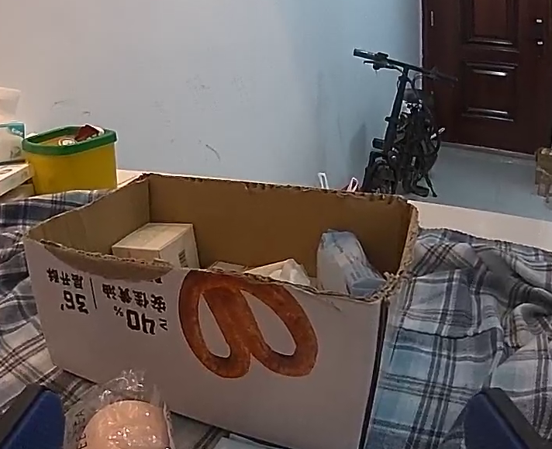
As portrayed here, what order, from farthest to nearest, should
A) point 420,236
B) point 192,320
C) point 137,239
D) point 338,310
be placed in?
point 420,236 > point 137,239 > point 192,320 > point 338,310

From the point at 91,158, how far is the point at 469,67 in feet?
12.480

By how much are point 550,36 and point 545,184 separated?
1.385 metres

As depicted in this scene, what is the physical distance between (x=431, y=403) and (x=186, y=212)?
0.221 metres

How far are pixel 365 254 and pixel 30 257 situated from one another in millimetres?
199

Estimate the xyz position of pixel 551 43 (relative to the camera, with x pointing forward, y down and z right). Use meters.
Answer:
(3.235, -1.510, 2.254)

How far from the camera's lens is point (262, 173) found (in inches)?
68.54

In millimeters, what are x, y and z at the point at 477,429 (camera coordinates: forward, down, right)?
(96, 46, 47)

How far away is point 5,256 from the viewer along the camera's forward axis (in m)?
0.410

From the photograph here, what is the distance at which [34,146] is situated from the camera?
1.892ft

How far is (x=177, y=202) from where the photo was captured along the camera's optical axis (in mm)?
359

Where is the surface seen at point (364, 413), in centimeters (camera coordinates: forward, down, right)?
(19.6, 8.2, 4.0)

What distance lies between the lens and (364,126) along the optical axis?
2.692 m

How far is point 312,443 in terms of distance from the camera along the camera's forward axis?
21.2cm

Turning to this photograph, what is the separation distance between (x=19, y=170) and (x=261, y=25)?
1219mm

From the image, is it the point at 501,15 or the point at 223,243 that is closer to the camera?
the point at 223,243

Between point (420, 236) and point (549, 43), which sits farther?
point (549, 43)

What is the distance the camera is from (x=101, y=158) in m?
0.594

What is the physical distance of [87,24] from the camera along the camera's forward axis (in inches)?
37.19

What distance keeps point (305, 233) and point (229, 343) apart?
5.01 inches

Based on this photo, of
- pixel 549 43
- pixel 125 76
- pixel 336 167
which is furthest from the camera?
pixel 549 43

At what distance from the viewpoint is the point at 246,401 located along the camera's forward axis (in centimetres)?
22.0
